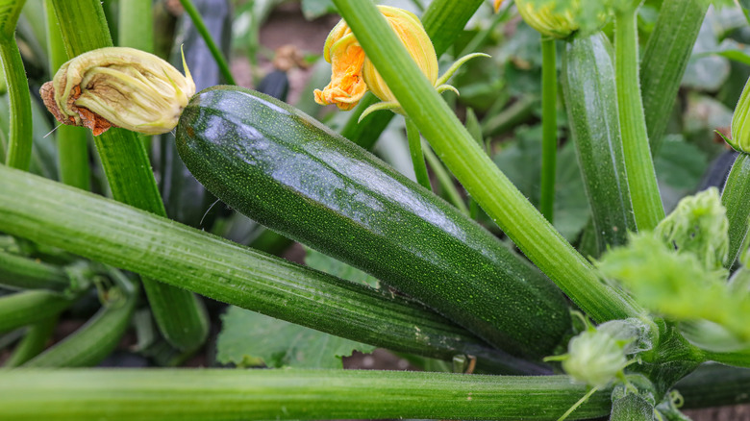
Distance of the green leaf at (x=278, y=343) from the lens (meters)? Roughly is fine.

0.58 meters.

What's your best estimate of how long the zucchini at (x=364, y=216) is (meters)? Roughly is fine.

0.21 meters.

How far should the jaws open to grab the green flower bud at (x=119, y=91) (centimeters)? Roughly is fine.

4 centimeters.

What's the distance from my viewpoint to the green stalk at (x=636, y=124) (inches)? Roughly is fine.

19 inches.

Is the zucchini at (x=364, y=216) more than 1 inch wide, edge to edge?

Yep.

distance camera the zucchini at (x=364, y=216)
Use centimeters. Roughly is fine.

47 centimeters.

